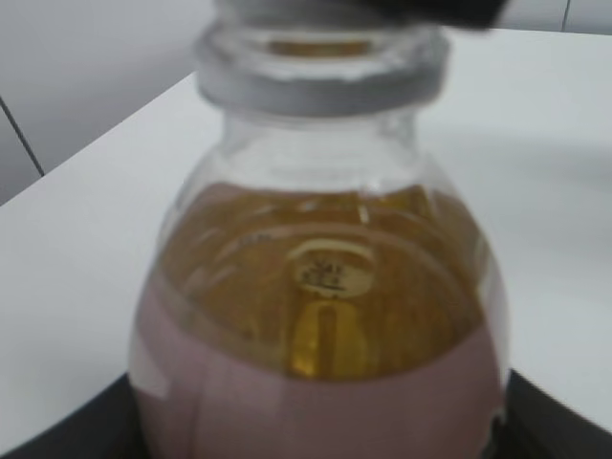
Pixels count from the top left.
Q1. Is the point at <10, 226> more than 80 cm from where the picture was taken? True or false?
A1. False

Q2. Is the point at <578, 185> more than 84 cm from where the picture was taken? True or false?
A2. False

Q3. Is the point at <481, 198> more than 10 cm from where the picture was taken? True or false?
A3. True

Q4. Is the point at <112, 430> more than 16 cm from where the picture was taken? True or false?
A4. False

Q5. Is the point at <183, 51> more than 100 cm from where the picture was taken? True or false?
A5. False

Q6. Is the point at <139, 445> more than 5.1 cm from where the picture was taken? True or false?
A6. True

